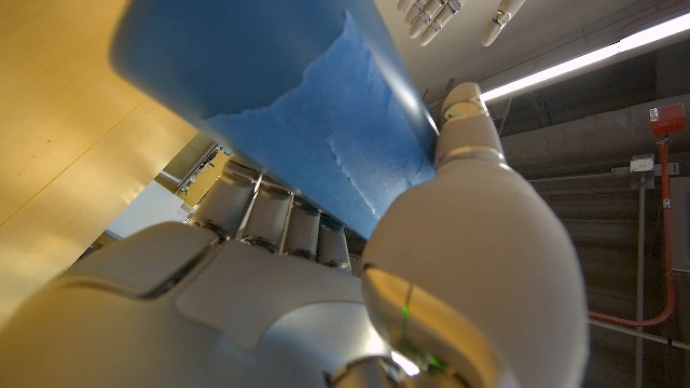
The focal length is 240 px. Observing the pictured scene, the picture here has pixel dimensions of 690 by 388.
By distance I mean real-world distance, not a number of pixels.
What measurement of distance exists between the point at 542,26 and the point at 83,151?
14.792 feet

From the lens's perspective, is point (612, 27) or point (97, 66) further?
point (612, 27)

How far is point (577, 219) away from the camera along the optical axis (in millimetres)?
2567

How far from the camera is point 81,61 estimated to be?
258mm

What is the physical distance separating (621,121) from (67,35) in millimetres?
3071

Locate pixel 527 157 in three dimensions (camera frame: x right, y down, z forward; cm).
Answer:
(196.3, -40.6, 250.7)

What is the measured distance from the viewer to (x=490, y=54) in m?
3.659

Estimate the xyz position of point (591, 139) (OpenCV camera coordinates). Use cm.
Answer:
(220.2, -48.9, 209.9)

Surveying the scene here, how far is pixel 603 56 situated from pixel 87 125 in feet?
11.267

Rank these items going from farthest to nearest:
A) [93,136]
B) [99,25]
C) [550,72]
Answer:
[550,72] > [93,136] > [99,25]

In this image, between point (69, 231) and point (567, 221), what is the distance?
149.16 inches

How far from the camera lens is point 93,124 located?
0.366 m

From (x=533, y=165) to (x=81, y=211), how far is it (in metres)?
3.339

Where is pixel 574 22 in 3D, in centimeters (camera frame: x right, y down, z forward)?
(281.1, -197.8, 287.8)

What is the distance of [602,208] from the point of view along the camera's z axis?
2380 millimetres

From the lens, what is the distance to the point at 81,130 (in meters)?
0.352

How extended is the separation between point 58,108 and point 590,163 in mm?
3296

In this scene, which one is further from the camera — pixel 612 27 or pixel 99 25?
pixel 612 27

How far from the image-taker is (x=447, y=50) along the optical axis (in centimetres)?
387.9

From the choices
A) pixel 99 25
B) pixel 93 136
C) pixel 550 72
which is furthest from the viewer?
pixel 550 72

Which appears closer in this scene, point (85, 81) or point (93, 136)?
point (85, 81)

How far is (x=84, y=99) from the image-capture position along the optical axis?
309 millimetres

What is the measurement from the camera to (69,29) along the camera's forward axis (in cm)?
21.8
